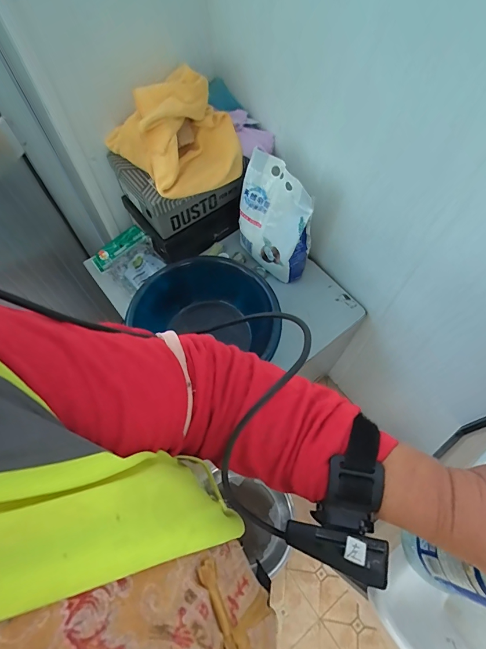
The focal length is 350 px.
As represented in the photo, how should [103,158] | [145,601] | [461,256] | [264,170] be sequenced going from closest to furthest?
[145,601]
[461,256]
[264,170]
[103,158]

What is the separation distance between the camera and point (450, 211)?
0.57 meters

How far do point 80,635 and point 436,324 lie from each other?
788 mm

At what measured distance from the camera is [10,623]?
0.12 m

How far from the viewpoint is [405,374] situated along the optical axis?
0.94 metres

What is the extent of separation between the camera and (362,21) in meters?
0.56

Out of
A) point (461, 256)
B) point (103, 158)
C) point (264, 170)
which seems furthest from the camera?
point (103, 158)

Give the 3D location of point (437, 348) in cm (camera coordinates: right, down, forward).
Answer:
(43.9, 5.4, 79.1)

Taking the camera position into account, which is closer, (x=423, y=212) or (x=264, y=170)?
(x=423, y=212)

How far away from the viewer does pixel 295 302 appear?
948 millimetres

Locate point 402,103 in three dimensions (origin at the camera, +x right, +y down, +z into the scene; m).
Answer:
(0.260, -0.361, 0.573)

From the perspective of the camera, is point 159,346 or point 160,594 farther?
point 159,346

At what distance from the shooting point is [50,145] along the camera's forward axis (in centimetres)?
76.7

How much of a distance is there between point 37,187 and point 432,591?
102.5 centimetres

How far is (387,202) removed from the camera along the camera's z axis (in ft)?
2.23

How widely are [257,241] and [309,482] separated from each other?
0.72 m

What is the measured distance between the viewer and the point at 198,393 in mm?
250

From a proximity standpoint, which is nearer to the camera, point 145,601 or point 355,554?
point 145,601

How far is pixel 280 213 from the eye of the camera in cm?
81.4

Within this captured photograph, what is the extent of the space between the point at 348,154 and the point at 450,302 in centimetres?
36.0

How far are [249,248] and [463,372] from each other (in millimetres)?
586

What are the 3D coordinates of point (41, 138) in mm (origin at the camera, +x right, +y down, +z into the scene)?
(-423, -390, 736)

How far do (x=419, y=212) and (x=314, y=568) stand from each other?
105.4cm
